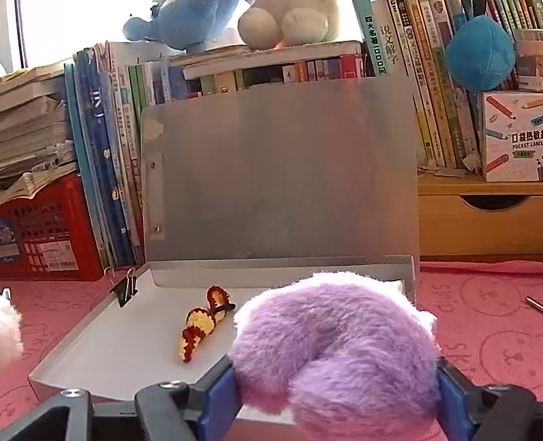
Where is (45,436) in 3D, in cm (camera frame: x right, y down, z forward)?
(-4.8, 4.2, 7.7)

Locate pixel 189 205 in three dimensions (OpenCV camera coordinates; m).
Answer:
(-0.095, -0.018, 0.522)

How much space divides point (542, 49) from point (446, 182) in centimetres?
18.5

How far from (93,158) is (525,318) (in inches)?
20.57

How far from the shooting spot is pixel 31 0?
769mm

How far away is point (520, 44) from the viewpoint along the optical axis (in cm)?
40.8

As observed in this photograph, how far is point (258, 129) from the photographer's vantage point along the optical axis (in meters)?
0.494

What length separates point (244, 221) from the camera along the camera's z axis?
506mm

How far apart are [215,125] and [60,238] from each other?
0.272m

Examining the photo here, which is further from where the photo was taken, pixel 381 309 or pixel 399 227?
pixel 399 227

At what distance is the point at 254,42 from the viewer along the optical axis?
1.709 feet

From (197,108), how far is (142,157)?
9.0 centimetres

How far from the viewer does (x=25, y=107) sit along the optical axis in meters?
0.529

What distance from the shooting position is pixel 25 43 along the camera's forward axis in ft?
2.640

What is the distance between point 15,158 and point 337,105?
0.428 m

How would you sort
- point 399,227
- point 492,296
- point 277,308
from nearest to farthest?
1. point 277,308
2. point 492,296
3. point 399,227

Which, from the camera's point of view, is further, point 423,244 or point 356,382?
point 423,244

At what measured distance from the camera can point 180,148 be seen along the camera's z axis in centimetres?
52.1

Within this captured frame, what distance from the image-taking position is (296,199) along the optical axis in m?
0.484

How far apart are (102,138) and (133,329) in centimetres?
24.4

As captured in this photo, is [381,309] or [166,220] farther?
[166,220]

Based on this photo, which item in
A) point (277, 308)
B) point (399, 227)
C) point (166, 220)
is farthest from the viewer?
point (166, 220)

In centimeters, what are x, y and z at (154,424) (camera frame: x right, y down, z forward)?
(-2.4, 3.8, 7.9)
